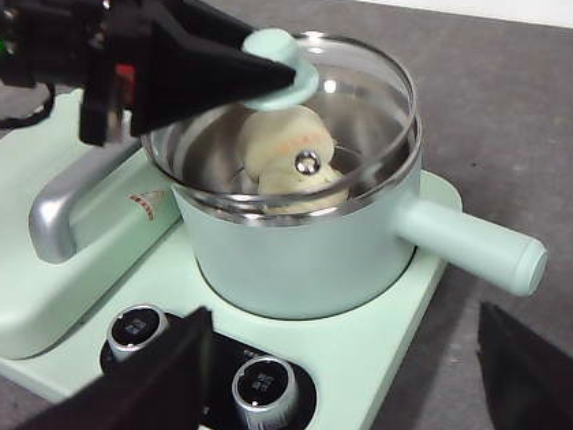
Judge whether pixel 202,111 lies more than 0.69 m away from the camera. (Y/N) N
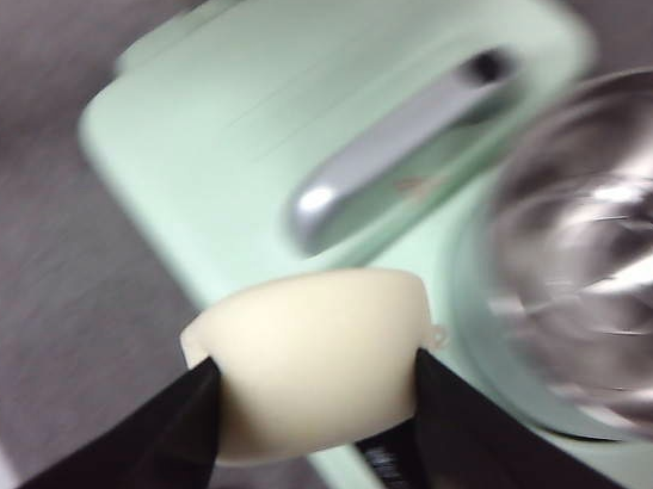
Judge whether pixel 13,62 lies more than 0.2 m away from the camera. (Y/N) Y
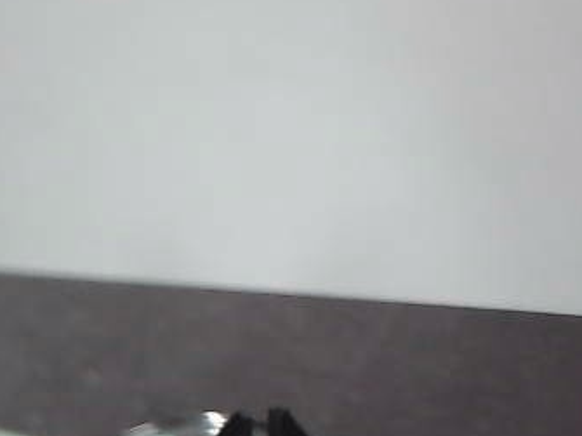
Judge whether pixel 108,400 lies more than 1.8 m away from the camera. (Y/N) N
